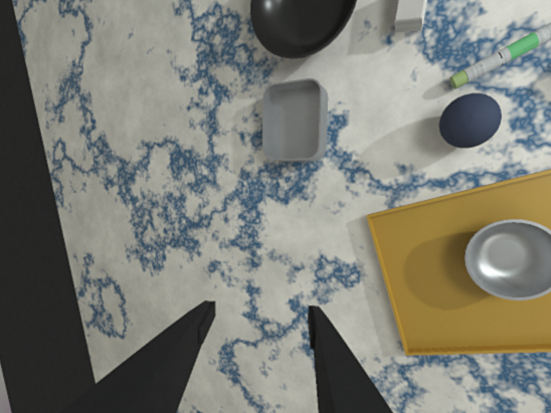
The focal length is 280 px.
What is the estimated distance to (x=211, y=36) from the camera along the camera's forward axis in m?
0.47

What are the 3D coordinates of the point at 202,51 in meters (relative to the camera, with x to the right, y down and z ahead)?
(-0.121, -0.260, 0.480)

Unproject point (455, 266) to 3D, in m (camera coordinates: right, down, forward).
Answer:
(0.223, 0.075, 0.328)

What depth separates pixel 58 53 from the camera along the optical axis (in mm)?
664

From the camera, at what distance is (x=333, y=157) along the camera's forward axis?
391mm

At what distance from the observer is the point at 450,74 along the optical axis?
319 mm

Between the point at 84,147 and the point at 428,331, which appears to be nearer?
the point at 428,331

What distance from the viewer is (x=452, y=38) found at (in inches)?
12.44

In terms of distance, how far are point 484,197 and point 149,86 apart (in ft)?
1.89

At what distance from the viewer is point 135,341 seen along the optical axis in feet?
2.07

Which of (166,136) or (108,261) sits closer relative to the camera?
(166,136)

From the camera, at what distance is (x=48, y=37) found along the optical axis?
2.218 ft

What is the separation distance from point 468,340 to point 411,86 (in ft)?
1.06

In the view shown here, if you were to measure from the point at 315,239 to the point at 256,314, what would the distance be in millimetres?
175

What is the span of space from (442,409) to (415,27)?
0.48m

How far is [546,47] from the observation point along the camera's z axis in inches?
10.99

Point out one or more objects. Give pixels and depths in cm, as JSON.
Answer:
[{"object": "block", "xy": [411, 2], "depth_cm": 30.9}, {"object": "tray", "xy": [475, 316], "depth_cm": 32.2}, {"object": "ball", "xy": [470, 121], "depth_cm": 26.9}, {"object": "bowl", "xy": [516, 259], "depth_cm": 29.7}, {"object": "marker", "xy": [523, 45], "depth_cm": 27.6}]
